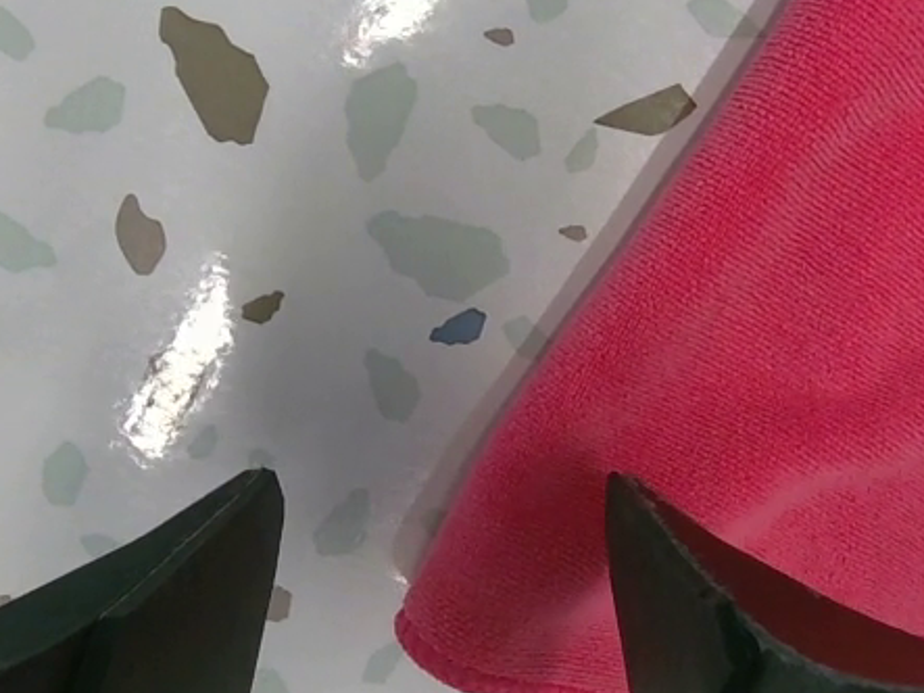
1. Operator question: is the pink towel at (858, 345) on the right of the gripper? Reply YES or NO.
YES.
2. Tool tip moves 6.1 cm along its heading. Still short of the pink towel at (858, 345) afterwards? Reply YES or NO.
NO.
